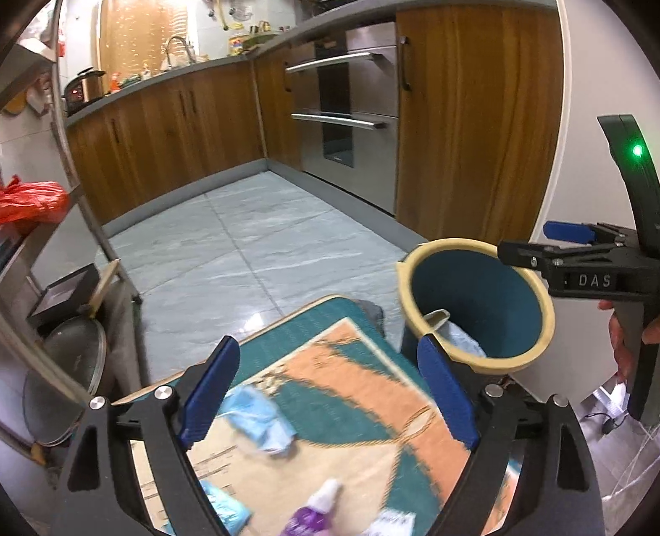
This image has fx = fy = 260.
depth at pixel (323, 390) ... 270 mm.
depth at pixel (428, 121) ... 520 mm.
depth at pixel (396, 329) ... 610 mm.
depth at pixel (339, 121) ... 726 mm.
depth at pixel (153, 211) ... 1236 mm.
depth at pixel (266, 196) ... 1250 mm.
